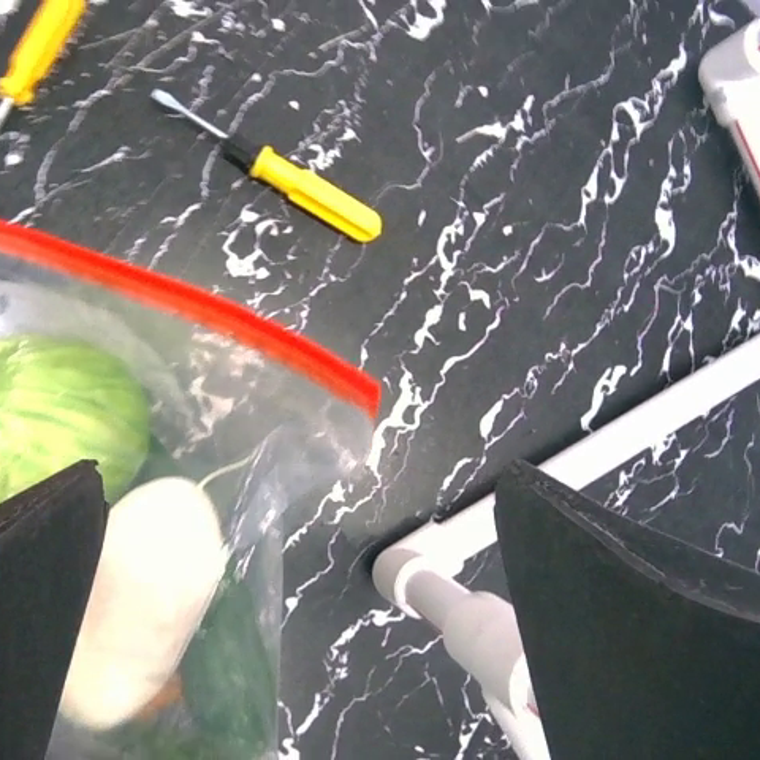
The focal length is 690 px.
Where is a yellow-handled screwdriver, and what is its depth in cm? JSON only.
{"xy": [293, 181], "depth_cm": 39.1}
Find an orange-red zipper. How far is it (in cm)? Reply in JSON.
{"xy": [149, 285], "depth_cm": 24.9}
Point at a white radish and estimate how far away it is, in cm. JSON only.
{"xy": [163, 553], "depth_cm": 26.7}
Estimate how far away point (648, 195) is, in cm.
46.7
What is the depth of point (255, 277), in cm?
40.0
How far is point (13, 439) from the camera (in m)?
0.28
